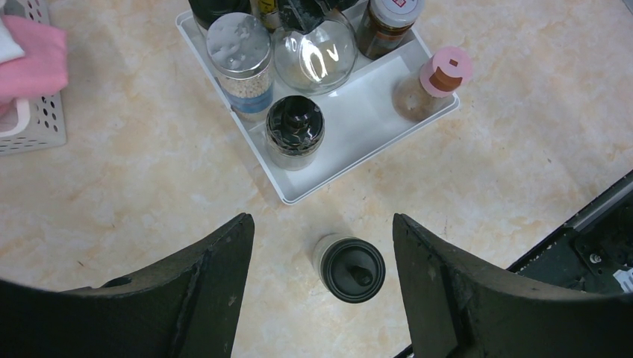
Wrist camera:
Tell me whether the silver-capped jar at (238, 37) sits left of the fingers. Yes
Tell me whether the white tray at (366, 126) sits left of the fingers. No
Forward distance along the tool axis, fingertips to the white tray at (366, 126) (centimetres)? ~26.4 centimeters
